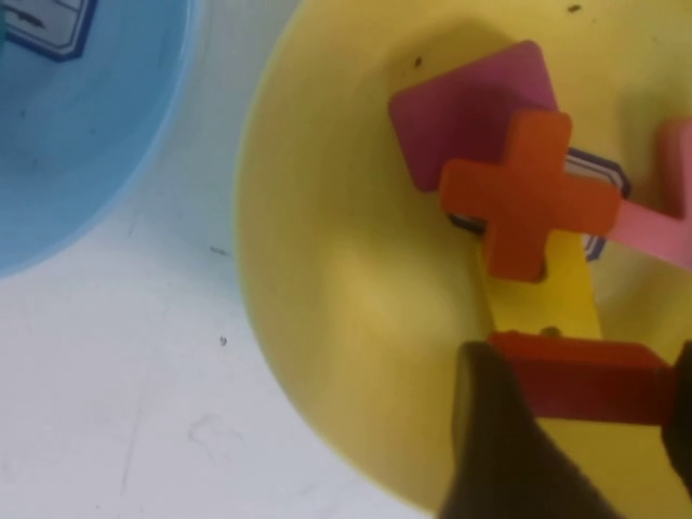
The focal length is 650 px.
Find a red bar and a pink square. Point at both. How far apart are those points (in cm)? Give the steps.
Red bar: at (579, 378), depth: about 11.9 cm
Pink square: at (476, 108), depth: about 13.9 cm
Difference in the image plane: about 5.6 cm
Depth difference = 13.9 - 11.9 = 2.0 cm
Distance = sqrt(difference in the image plane^2 + depth difference^2) = sqrt(5.6^2 + 2.0^2) = 5.9 cm
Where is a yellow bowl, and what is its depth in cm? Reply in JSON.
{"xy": [325, 303], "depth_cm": 15.0}
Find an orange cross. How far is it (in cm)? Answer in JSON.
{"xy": [529, 196], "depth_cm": 13.1}
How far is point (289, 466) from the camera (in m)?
0.18
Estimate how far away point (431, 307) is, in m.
0.16
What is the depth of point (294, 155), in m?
0.13
